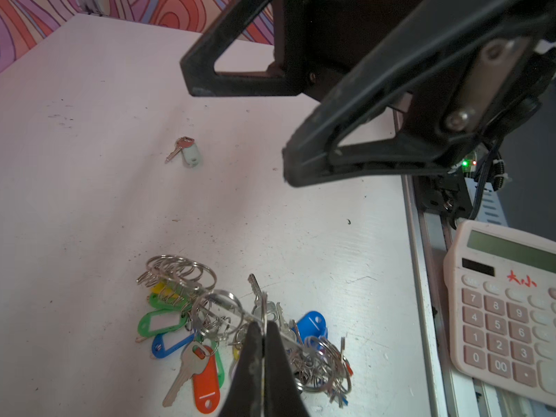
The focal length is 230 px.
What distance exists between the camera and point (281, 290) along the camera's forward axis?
262mm

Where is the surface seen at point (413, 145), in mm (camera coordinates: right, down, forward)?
(55, -24, 100)

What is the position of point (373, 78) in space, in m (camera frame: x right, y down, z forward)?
(0.027, -0.034, 0.068)

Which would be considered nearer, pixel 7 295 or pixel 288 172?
pixel 288 172

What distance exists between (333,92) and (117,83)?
19.14 inches

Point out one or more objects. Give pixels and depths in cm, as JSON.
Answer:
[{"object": "loose key", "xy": [186, 152], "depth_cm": 33.3}]

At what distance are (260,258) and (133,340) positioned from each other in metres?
0.149

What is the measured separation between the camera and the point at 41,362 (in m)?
0.203

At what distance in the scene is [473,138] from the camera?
0.103 metres

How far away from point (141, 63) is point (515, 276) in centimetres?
63.8

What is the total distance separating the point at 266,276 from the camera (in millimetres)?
267

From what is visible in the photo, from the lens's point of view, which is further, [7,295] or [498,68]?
[7,295]

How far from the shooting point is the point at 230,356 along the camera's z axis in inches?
8.92

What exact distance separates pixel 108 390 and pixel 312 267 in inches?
8.91

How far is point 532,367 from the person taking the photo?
23.9 cm

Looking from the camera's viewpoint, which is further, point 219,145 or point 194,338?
point 219,145

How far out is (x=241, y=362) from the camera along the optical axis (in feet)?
0.239

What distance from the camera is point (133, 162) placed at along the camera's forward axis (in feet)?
1.052
